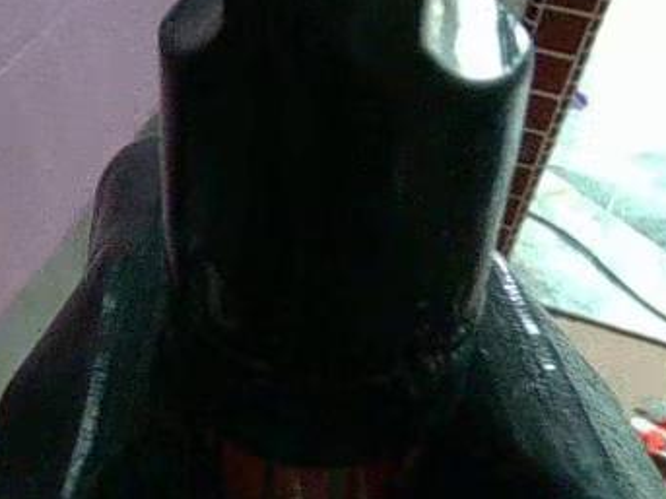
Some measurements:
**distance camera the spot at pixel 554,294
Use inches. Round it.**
43

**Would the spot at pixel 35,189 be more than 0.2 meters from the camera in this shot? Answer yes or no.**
Yes

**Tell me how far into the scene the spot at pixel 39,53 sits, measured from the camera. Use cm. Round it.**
38

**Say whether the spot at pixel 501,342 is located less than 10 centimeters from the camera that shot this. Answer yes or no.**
Yes

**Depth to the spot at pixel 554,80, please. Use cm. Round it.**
85

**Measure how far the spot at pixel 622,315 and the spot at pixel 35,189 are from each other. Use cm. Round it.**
87

